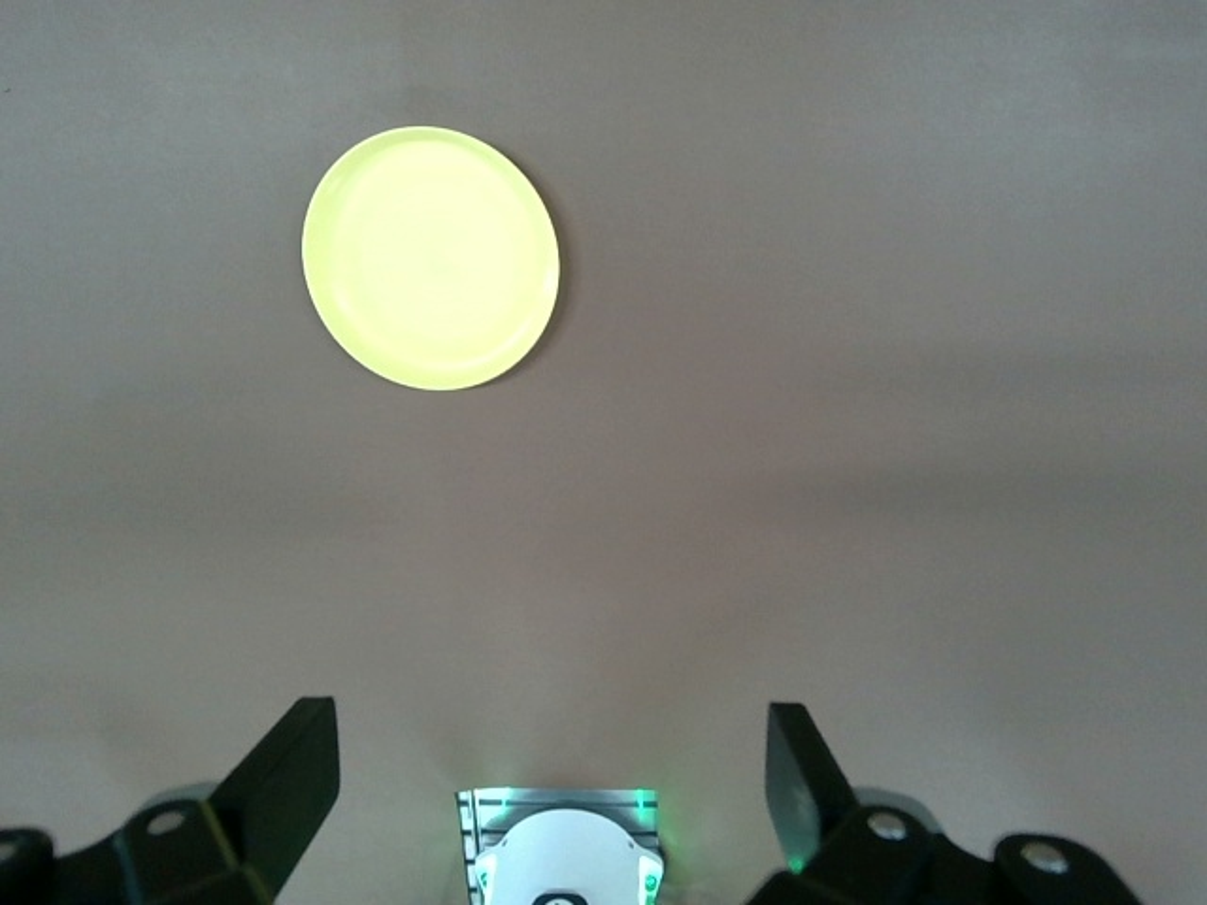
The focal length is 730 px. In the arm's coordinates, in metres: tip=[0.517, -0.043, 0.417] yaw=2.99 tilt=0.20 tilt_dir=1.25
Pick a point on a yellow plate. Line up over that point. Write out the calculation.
Yellow plate: at (429, 244)
Where the gripper would land: (605, 362)
Gap right in the picture ≈ -0.128 m
Gap up in the picture ≈ 0.091 m
Picture right, in the arm's axes = (cos(yaw), sin(yaw)) = (cos(2.99), sin(2.99)) = (-0.989, 0.151)
Picture up, in the arm's axes = (-sin(yaw), cos(yaw)) = (-0.151, -0.989)
Move = gap right * picture right + gap up * picture up = -0.128 * (-0.989, 0.151) + 0.091 * (-0.151, -0.989) = (0.113, -0.109) m
Goal = tip + move = (0.517, -0.043) + (0.113, -0.109) = (0.630, -0.152) m
Length of the move = sqrt(0.113^2 + (-0.109)^2) = 0.157 m
Lined up to begin with (within 0.02 m)? 0.157 >= 0.02, so no
